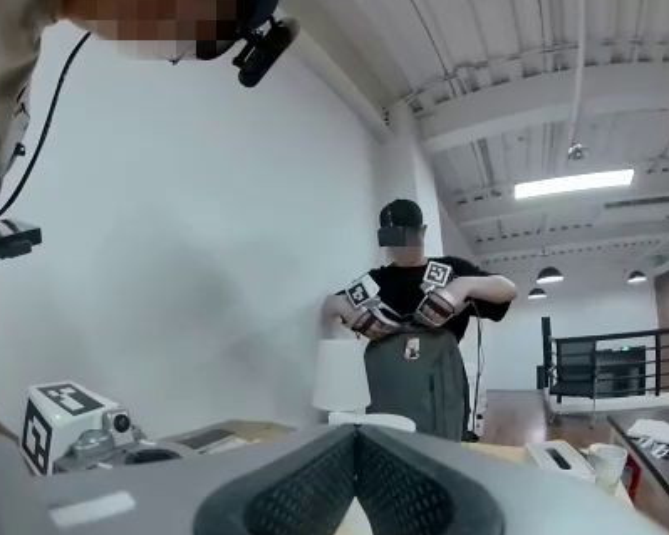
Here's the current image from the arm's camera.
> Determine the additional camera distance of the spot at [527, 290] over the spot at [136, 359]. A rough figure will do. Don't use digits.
three hundred eighty-seven centimetres
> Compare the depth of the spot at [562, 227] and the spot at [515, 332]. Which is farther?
the spot at [515, 332]
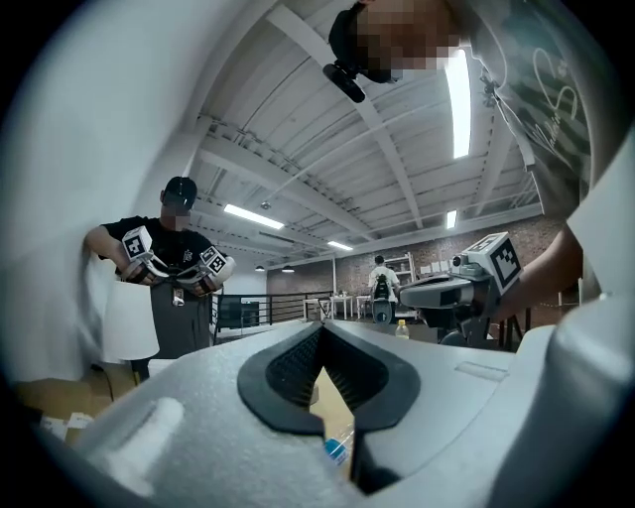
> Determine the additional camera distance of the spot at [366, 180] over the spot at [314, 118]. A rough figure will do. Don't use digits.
one hundred seventeen centimetres
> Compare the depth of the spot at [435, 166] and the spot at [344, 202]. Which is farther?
the spot at [344, 202]
